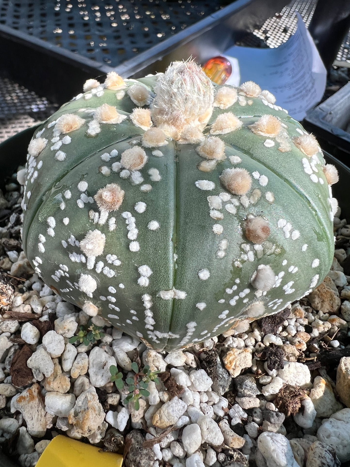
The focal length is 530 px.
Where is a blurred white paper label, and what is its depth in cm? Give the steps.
Pixel: (286, 71)
Endpoints: (233, 46), (324, 90)
Apparent span = sqrt((324 - 233)^2 + (90 - 46)^2) = 101 px
Physical span ≈ 3.9 cm
Distance from the camera = focal length * physical span / apparent span = 530 * 3.9 / 101 = 20.5 cm
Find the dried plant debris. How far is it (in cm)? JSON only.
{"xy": [289, 399], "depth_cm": 12.4}
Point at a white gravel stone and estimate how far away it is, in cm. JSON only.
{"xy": [100, 367], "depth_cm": 12.7}
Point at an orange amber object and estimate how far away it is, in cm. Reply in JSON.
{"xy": [218, 69], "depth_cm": 19.4}
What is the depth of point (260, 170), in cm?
10.8
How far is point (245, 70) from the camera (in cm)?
21.0
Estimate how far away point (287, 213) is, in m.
0.107
